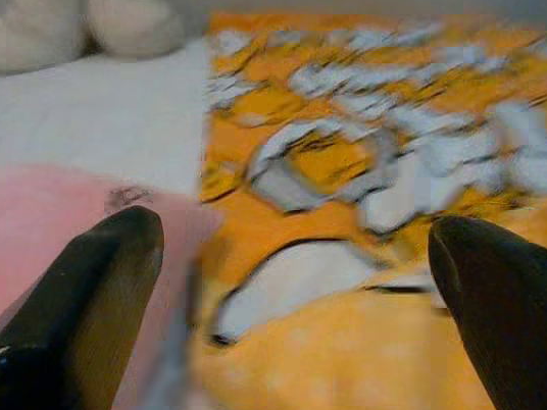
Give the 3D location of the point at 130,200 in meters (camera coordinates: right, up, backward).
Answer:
(-0.091, 0.003, -0.263)

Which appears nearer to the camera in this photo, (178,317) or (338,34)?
(178,317)

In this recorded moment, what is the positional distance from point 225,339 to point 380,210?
7.15 inches

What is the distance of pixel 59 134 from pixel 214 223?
1.233 ft

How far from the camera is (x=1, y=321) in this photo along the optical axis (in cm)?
6.3

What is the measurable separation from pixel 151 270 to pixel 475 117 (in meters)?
0.536

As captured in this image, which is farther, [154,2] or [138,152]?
[154,2]

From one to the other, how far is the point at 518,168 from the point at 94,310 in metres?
0.454

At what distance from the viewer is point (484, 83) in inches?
25.32

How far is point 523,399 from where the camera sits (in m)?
0.073

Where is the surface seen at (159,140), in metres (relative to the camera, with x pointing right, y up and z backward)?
(-0.152, 0.086, -0.548)

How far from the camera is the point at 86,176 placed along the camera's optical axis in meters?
0.268

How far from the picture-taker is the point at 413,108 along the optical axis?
1.864ft

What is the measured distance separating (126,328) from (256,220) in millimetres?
298

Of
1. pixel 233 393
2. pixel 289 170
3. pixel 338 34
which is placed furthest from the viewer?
pixel 338 34

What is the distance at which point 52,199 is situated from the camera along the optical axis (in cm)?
24.1

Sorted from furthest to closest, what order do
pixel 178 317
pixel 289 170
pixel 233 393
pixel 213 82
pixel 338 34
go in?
1. pixel 338 34
2. pixel 213 82
3. pixel 289 170
4. pixel 178 317
5. pixel 233 393

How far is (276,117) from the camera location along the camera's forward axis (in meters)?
0.569

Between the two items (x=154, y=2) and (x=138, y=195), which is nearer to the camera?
(x=138, y=195)

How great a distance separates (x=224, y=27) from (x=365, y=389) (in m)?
0.940

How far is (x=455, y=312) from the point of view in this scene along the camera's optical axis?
0.096m

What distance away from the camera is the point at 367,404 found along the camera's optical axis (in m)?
0.189

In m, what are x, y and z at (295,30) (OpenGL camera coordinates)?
(0.049, 0.398, -0.932)
